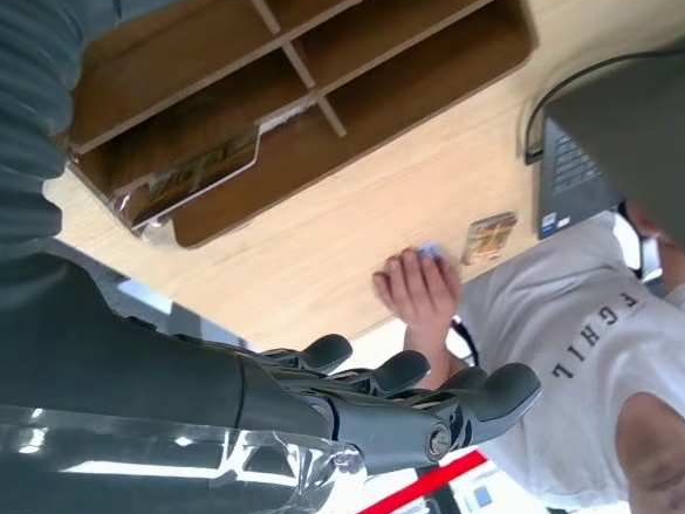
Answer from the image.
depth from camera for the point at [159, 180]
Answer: 24 centimetres
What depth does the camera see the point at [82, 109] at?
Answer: 23 centimetres
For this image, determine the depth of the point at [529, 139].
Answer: 49 centimetres
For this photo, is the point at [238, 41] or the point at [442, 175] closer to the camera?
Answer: the point at [238, 41]
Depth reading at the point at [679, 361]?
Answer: 78 centimetres
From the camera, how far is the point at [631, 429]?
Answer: 74 centimetres
